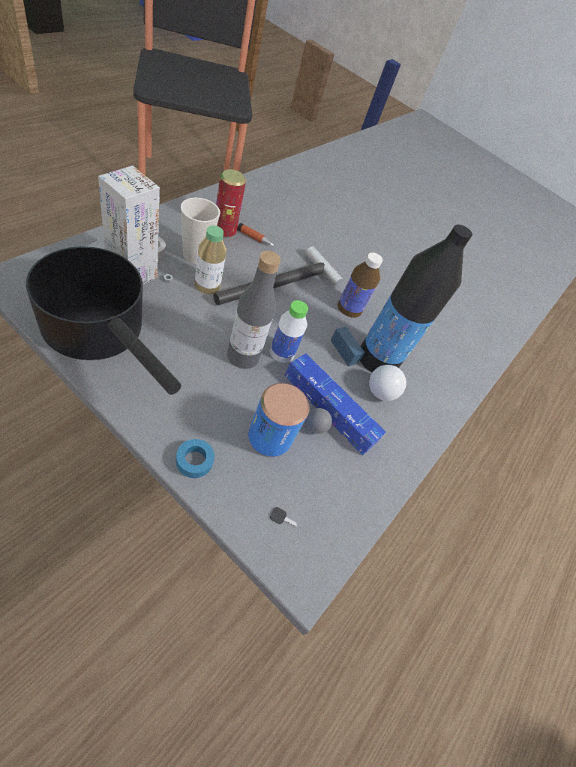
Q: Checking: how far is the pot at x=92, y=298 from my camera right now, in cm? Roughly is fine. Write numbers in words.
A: eighty-two centimetres
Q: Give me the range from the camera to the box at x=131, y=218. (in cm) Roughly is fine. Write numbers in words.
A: seventy-four centimetres
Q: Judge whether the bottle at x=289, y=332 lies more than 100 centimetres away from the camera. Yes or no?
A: no
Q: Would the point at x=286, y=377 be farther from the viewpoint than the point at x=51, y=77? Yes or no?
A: no
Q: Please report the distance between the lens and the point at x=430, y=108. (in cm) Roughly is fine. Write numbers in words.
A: one hundred seventy centimetres
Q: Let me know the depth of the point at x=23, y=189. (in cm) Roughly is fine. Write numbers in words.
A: one hundred eighty-eight centimetres
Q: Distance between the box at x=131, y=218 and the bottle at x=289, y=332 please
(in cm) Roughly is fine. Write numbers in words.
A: thirty-two centimetres
